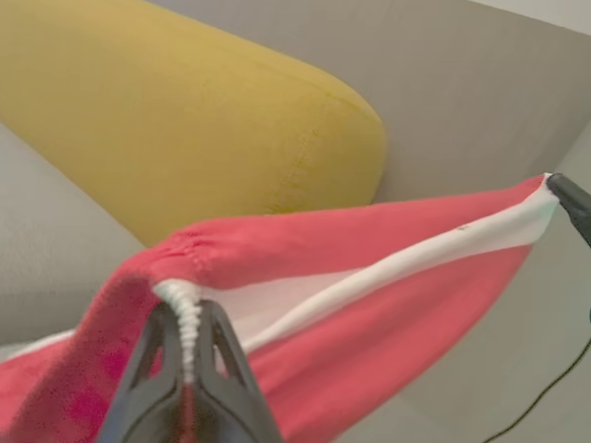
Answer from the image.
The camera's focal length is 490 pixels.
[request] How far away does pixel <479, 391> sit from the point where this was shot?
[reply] 107.7cm from the camera.
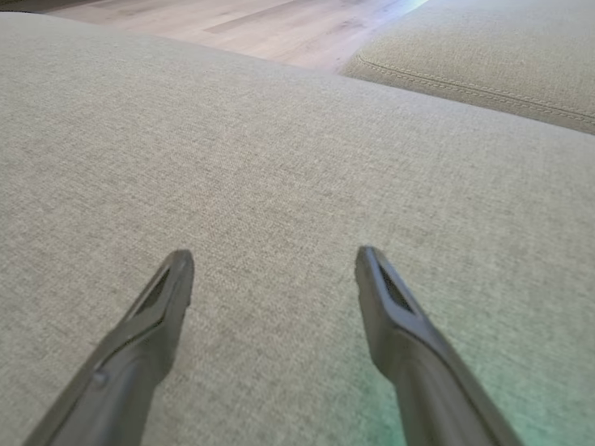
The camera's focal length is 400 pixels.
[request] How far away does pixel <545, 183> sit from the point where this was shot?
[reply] 18.0cm from the camera.
